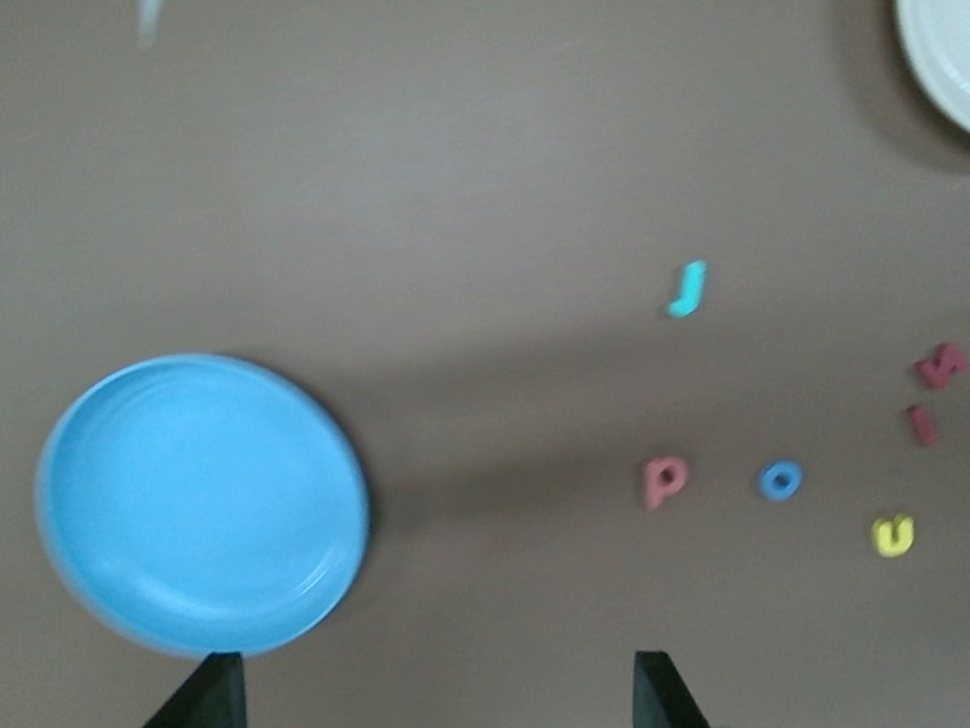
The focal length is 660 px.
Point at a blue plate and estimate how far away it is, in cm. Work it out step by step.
Position in the image: (202, 493)
Opposite edges: (36, 505), (367, 505)
Size in pixels = 367 - 36 = 331 px
Physical size ~ 20.1 cm
Depth = focal length * physical size / size in pixels = 660 * 20.1 / 331 = 40.1 cm
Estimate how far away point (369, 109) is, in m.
0.375
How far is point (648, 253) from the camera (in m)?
0.399
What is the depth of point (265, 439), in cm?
41.1
